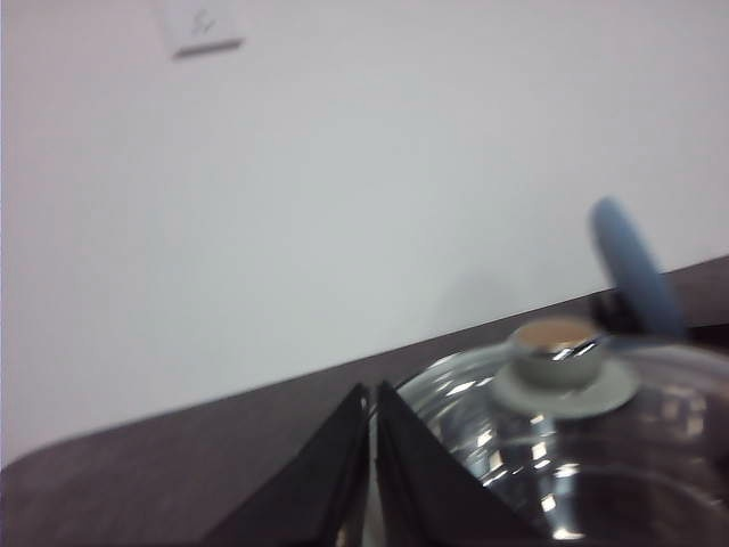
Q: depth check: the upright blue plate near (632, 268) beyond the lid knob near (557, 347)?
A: Yep
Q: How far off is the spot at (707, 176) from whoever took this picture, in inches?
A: 34.9 inches
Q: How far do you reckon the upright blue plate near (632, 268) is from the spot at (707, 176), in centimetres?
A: 52.8 centimetres
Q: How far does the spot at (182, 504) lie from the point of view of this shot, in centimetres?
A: 54.0 centimetres
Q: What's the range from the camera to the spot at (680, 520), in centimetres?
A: 32.6 centimetres
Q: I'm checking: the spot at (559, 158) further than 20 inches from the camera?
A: Yep
